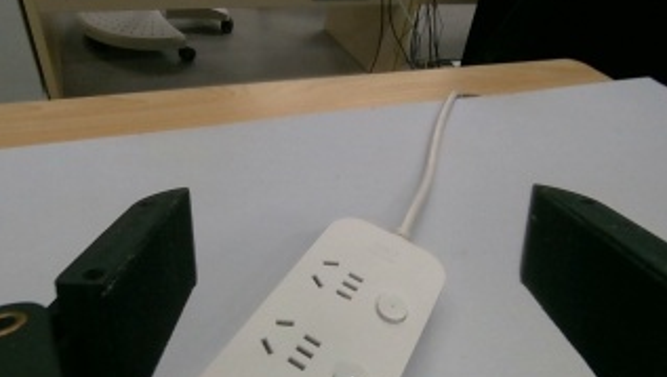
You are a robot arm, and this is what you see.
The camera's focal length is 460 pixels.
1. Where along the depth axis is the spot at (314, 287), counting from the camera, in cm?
21.5 cm
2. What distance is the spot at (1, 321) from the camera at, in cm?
5.9 cm
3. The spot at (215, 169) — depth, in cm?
31.6 cm
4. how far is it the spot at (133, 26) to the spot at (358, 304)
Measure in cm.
176.5 cm
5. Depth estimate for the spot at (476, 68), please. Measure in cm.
56.2 cm
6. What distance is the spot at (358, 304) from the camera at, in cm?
21.2 cm
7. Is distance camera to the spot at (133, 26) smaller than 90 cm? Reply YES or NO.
NO
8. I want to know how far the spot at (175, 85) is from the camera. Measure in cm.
159.0 cm
